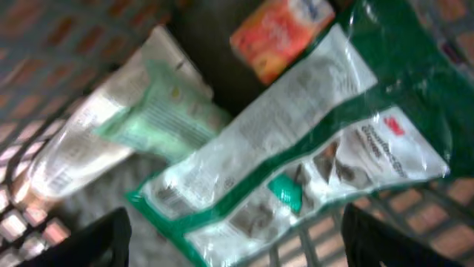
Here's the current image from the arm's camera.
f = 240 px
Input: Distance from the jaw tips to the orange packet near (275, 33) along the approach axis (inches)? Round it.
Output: 5 in
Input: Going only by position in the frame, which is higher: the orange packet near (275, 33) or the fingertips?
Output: the orange packet near (275, 33)
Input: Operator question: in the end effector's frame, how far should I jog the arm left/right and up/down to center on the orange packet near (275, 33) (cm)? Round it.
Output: right by 3 cm; up by 6 cm
